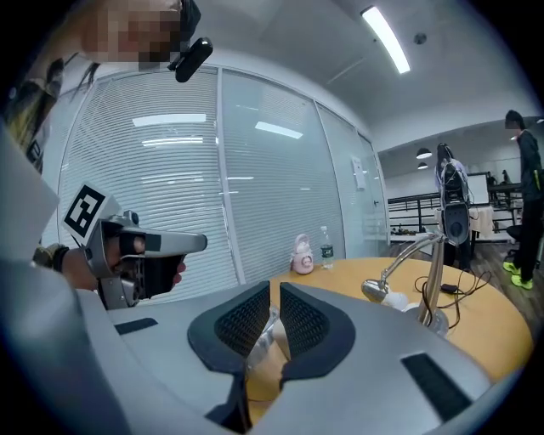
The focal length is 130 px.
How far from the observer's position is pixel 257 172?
2.592 ft

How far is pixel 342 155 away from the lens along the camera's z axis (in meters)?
1.350

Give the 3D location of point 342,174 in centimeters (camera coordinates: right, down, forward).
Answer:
(78.8, -49.7, 130.0)

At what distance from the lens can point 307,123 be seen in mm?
1067

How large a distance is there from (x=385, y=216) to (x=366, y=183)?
1.189 metres

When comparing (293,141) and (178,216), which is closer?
(178,216)

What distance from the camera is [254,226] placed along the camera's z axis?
76.4 cm

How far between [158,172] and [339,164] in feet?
5.198

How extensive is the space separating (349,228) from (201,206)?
1.426 metres

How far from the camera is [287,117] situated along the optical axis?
0.948 meters

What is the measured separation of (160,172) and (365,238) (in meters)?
2.226

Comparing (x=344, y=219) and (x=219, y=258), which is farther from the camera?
(x=344, y=219)

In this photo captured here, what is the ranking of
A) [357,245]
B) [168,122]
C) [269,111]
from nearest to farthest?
[168,122], [269,111], [357,245]

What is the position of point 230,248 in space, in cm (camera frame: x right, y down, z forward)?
(-23.7, 16.8, 69.1)

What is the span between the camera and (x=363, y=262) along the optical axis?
2.003 feet

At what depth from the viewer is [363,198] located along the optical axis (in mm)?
1570

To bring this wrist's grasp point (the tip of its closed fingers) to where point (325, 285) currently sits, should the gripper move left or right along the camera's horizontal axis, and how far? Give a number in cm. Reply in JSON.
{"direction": "right", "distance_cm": 23.5}

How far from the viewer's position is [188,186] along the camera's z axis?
59.0 cm

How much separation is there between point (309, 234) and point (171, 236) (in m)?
0.968

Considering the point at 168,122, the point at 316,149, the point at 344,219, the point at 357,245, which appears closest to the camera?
the point at 168,122

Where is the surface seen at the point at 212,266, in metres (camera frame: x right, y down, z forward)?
(-0.331, 0.260, 0.635)

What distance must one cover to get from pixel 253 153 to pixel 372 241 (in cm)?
210.2

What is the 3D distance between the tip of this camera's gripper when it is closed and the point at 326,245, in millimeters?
616

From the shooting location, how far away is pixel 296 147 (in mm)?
968

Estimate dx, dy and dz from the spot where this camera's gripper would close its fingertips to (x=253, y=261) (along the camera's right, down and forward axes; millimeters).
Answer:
(-110, 206, 645)

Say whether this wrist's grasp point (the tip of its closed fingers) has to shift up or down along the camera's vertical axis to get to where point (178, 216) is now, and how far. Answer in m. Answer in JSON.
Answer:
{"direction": "up", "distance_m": 0.065}

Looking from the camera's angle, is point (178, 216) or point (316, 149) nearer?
point (178, 216)
